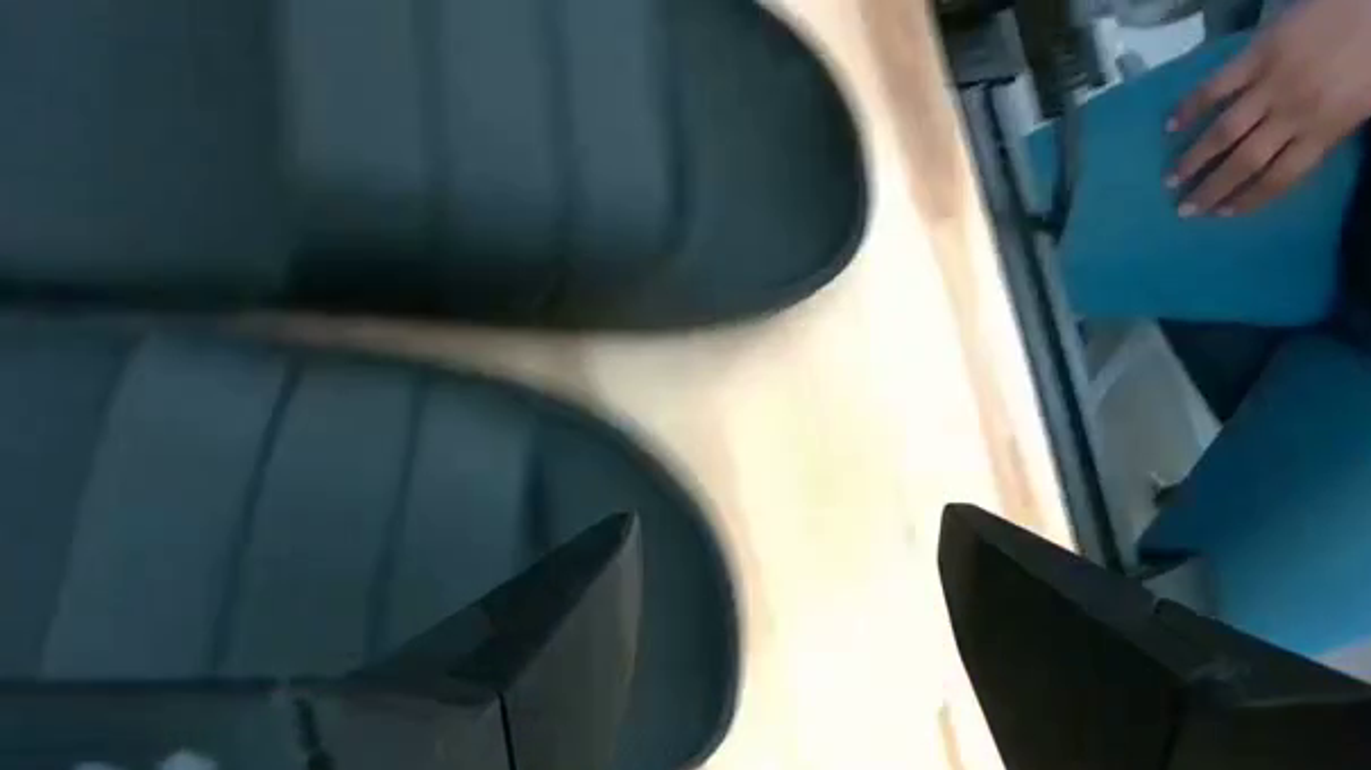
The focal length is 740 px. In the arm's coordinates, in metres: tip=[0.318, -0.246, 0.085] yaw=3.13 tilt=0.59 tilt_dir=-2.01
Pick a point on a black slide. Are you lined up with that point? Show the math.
Black slide: at (275, 499)
Spot straight below the gripper: (697, 545)
Gap right in the picture ~ -0.081 m
Gap up in the picture ~ 0.008 m
Picture right, in the arm's axes = (cos(yaw), sin(yaw)) = (cos(3.13), sin(3.13)) = (-1.000, 0.012)
Picture up, in the arm's axes = (-sin(yaw), cos(yaw)) = (-0.012, -1.000)
Move = gap right * picture right + gap up * picture up = -0.081 * (-1.000, 0.012) + 0.008 * (-0.012, -1.000) = (0.081, -0.009) m
New position = tip + move = (0.318, -0.246) + (0.081, -0.009) = (0.399, -0.255) m
Distance to move = sqrt(0.081**2 + (-0.009)**2) = 0.081 m
Lined up (within 0.02 m)? 0.081 >= 0.02, so no
